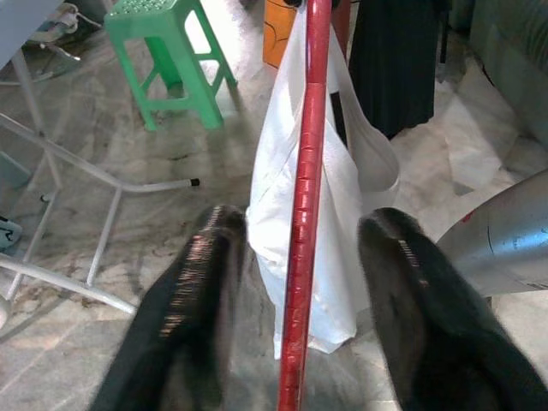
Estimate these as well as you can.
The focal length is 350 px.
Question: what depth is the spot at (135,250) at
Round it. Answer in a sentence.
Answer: I'd say 103 cm.

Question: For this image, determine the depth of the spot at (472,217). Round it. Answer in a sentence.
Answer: I'd say 39 cm.

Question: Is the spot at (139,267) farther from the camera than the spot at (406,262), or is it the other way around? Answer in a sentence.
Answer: The spot at (139,267) lies farther out.

